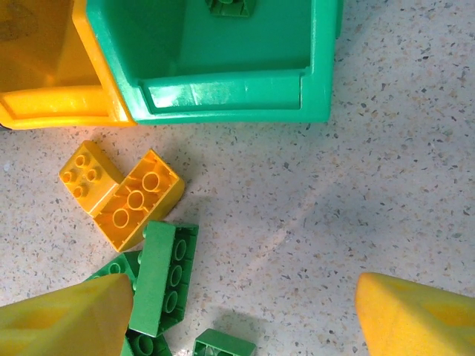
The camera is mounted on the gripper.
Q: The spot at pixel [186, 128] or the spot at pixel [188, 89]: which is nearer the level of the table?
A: spot at pixel [186, 128]
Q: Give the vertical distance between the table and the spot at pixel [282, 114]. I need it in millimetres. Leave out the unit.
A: 32
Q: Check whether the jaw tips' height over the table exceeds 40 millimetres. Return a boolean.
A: true
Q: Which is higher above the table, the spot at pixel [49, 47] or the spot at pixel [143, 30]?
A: spot at pixel [143, 30]
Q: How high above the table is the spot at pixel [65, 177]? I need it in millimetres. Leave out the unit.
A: 21
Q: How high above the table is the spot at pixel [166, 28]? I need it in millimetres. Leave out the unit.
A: 26
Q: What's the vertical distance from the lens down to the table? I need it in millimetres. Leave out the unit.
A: 182
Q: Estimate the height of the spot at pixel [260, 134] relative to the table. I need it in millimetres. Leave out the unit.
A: 0
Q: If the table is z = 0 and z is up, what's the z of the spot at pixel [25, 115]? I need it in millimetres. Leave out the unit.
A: 37
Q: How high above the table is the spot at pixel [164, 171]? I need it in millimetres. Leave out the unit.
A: 18
